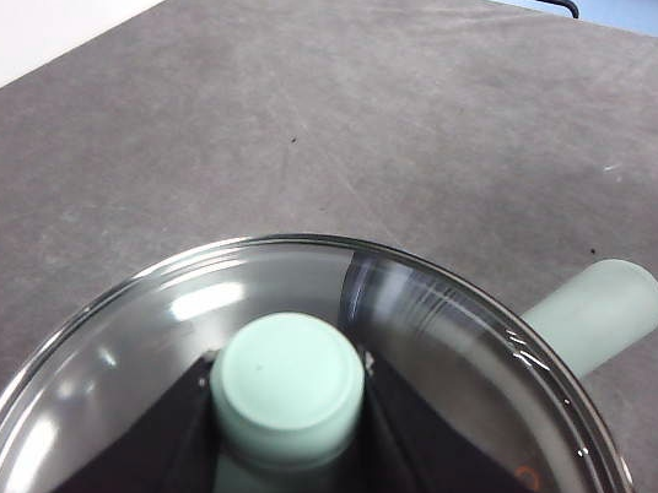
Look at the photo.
the mint-green knob at pixel column 287, row 374 width: 3 centimeters
the mint-green knob at pixel column 287, row 374 camera distance: 10 centimeters
distance from the mint-green knob at pixel column 287, row 374 to the lid at pixel column 468, row 355: 8 centimeters
